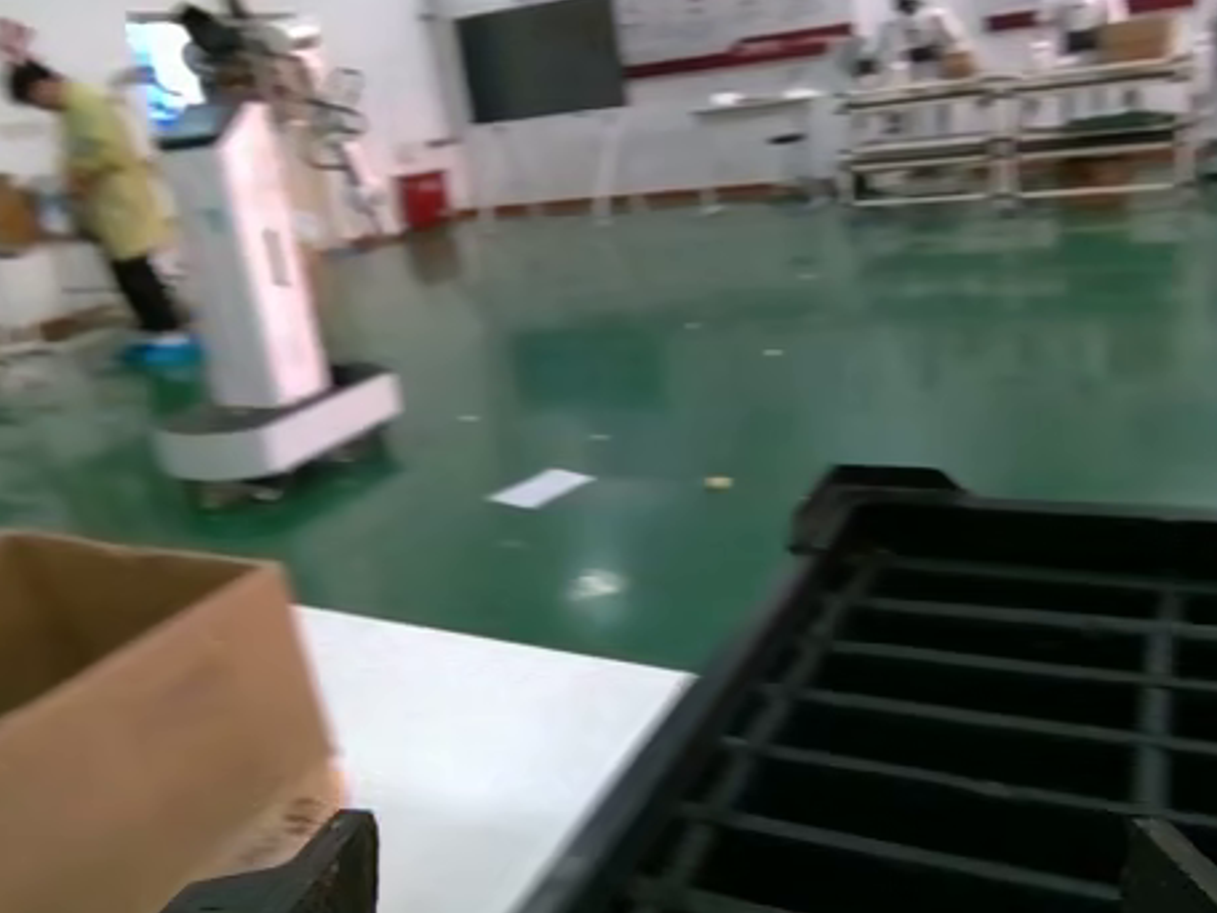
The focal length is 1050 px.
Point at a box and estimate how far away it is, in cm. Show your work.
Position in the image: (1140, 38)
Endpoints: (1100, 40), (1172, 40)
Size in pixels = 1172 - 1100 = 72 px
Physical size ~ 35.8 cm
Distance from the camera = focal length * physical size / size in pixels = 1050 * 35.8 / 72 = 522.1 cm
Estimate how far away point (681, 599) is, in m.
2.317
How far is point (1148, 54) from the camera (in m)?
5.516
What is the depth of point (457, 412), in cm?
380.6
